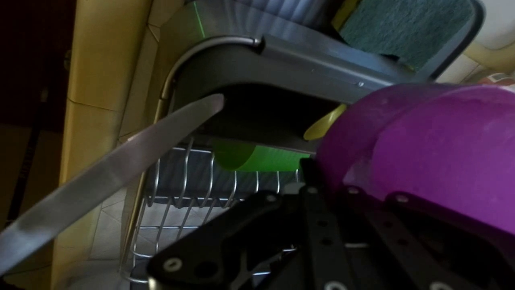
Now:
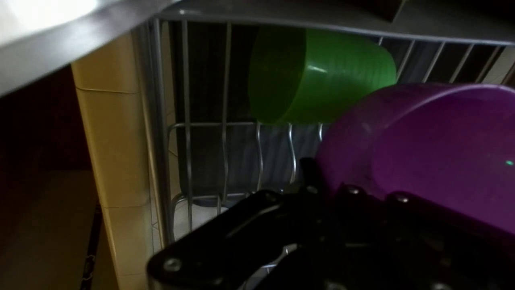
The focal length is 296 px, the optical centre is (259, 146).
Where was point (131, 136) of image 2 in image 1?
[104, 139]
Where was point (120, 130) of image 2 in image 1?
[97, 134]
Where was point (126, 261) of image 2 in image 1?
[68, 235]
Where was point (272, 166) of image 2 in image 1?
[217, 179]
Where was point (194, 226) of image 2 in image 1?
[143, 215]
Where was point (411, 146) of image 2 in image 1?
hidden
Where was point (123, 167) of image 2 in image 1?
[90, 161]
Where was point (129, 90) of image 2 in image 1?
[113, 107]
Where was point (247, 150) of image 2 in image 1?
[200, 166]
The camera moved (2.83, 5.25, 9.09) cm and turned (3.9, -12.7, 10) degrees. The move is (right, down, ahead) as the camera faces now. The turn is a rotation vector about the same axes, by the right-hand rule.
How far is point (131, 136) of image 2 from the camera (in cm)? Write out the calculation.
Match in image 1: (104, 139)
Lens distortion: small
Without the rotation = (104, 139) rotated by (-3.9, 12.7, -10) degrees = (182, 178)
Disparity in x = 182 - 131 = 51 px
Pixels from centre = 182 - 259 = -77 px
Depth = (focal length * move right - pixels from centre * move ahead) / disparity = (296 * 2.83 - (-77) * 9.09) / 51 = (837.68 - (-699.93)) / 51 = 1537.61 / 51 = 30.1 cm
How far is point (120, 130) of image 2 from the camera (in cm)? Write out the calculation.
Match in image 1: (97, 134)
Lens distortion: small
Without the rotation = (97, 134) rotated by (-3.9, 12.7, -10) degrees = (176, 175)
Disparity in x = 176 - 120 = 56 px
Pixels from centre = 176 - 259 = -83 px
Depth = (focal length * move right - pixels from centre * move ahead) / disparity = (296 * 2.83 - (-83) * 9.09) / 56 = (837.68 - (-754.47)) / 56 = 1592.15 / 56 = 28.4 cm
